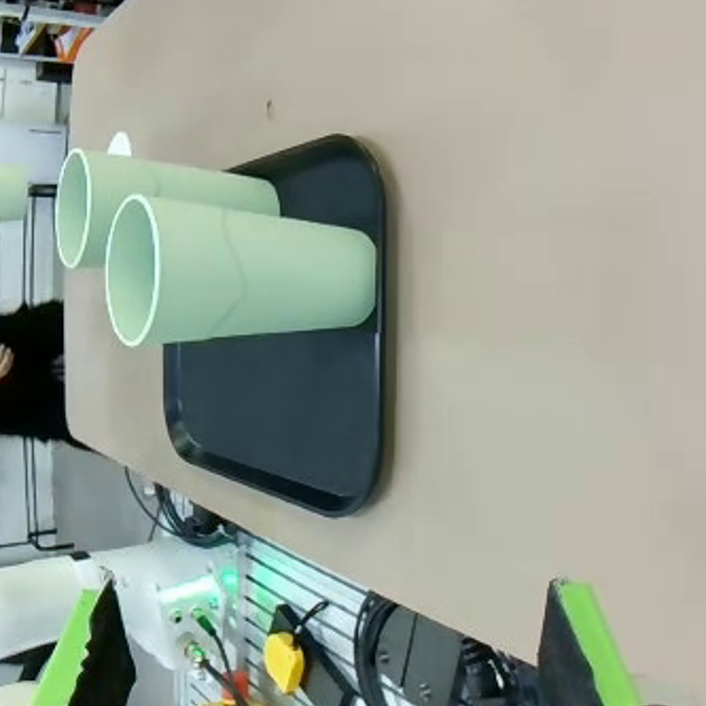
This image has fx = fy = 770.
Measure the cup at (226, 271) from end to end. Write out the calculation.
Physical size ~ 17.0 cm
Edges: (107, 271), (376, 271)
Size in the image = 376 - 107 = 269 px
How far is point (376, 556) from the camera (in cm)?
51.0
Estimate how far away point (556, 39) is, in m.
0.364
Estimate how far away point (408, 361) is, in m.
0.476
